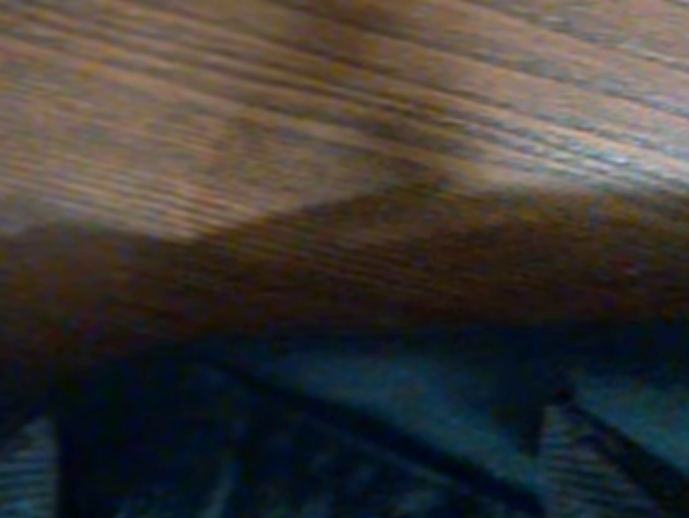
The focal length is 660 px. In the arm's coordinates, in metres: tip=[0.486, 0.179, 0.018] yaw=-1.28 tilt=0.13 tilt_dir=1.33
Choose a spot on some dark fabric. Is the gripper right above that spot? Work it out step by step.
Dark fabric: at (323, 468)
Where the gripper would land: (298, 426)
Offset right in the picture ≈ 0.004 m
Offset up in the picture ≈ -0.005 m
Picture right, in the arm's axes = (cos(yaw), sin(yaw)) = (cos(-1.28), sin(-1.28)) = (0.287, -0.958)
Picture up, in the arm's axes = (-sin(yaw), cos(yaw)) = (0.958, 0.287)
Move = offset right × picture right + offset up × picture up = 0.004 × (0.287, -0.958) + (-0.005) × (0.958, 0.287) = (-0.004, -0.005) m
Goal = tip + move = (0.486, 0.179) + (-0.004, -0.005) = (0.482, 0.174) m
Length of the move = √((-0.004)² + (-0.005)²) = 0.006 m
Lined up (within 0.02 m)? 0.006 < 0.02, so yes
